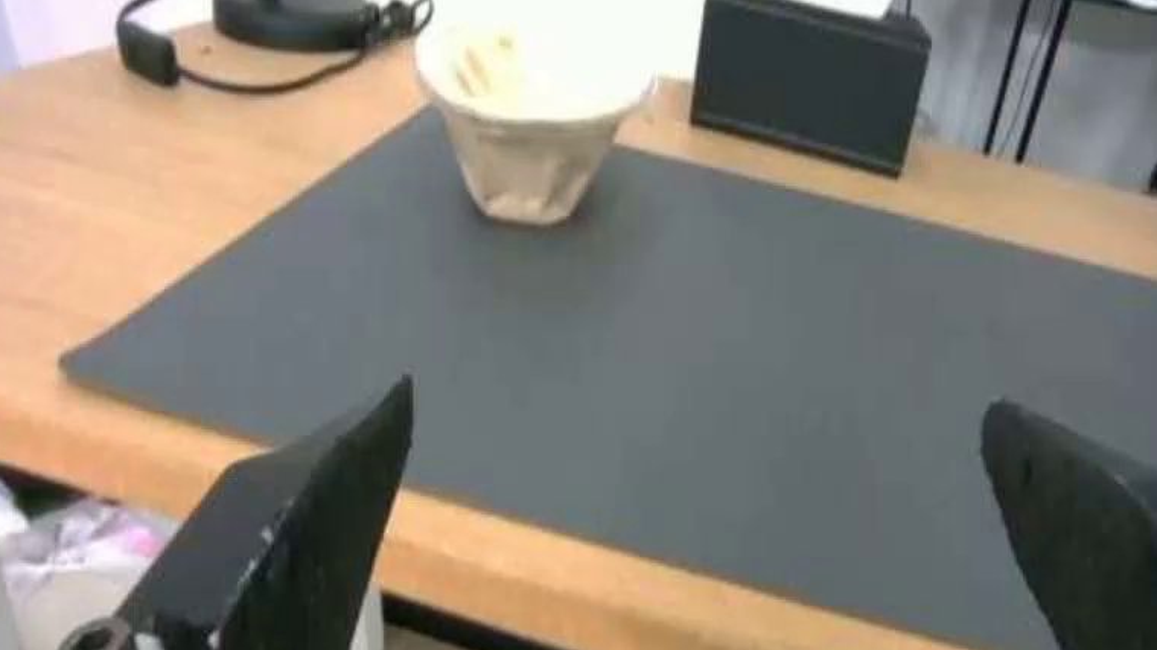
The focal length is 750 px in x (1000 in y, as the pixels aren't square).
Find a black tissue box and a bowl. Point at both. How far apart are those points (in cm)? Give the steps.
Black tissue box: pixel (809, 78), depth: about 64.5 cm
Bowl: pixel (530, 174), depth: about 41.1 cm
Gap in the image plane: about 24.2 cm
Depth gap = 64.5 - 41.1 = 23.4 cm
Distance = sqrt(gap in the image plane^2 + depth gap^2) = sqrt(24.2^2 + 23.4^2) = 33.7 cm
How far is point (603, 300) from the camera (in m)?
0.401
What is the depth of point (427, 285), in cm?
37.7
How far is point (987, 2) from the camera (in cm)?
256.3
